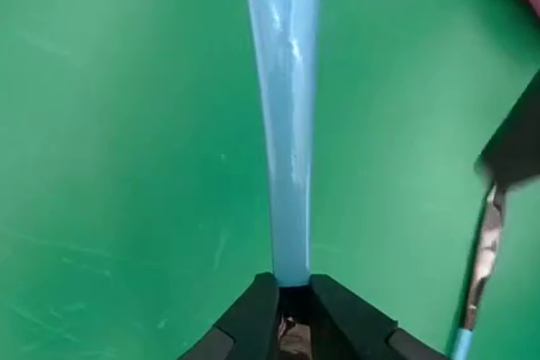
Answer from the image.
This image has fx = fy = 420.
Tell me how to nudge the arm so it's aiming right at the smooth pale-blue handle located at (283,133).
Left by 0.2 inches and up by 1.7 inches
